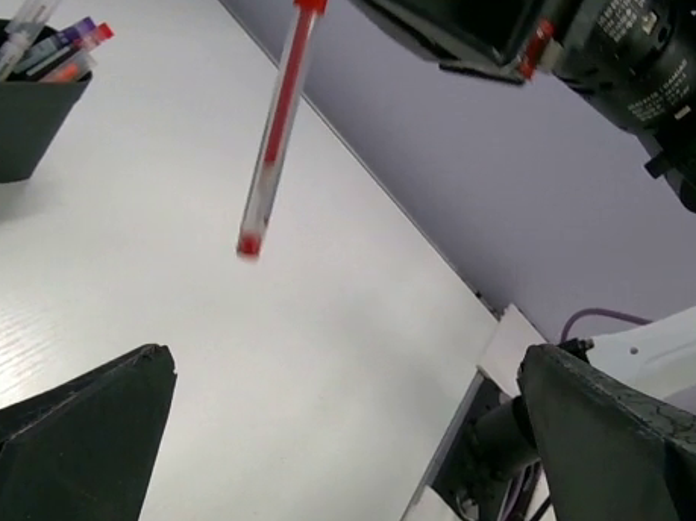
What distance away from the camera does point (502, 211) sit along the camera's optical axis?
0.788 meters

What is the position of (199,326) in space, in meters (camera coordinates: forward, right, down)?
(0.449, -0.111, 0.050)

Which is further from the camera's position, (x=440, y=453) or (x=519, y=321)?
(x=519, y=321)

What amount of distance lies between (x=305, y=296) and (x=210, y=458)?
0.649 feet

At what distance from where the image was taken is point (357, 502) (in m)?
0.443

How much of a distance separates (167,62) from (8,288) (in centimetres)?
34.8

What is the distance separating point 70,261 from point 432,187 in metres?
0.522

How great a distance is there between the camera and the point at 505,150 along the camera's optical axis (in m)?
0.763

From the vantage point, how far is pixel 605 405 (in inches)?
3.86

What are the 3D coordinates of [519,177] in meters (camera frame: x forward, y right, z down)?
(0.766, 0.222, -0.107)

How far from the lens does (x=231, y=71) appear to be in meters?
0.715

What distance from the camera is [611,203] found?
2.379ft

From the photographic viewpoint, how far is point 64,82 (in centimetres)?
36.4

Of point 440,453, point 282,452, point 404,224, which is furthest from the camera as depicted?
point 404,224

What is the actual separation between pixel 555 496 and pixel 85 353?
32.6 cm

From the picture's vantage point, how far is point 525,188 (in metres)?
0.766

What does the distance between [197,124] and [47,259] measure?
0.249 m

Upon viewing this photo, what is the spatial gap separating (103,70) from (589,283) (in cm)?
61.5

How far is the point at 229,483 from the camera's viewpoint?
0.384 m

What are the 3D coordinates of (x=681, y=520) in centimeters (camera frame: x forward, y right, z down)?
(7.3, 4.3, 3.4)

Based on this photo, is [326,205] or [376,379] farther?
[326,205]

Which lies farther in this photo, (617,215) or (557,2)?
(617,215)

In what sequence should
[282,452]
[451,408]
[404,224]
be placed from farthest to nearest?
[404,224] > [451,408] > [282,452]
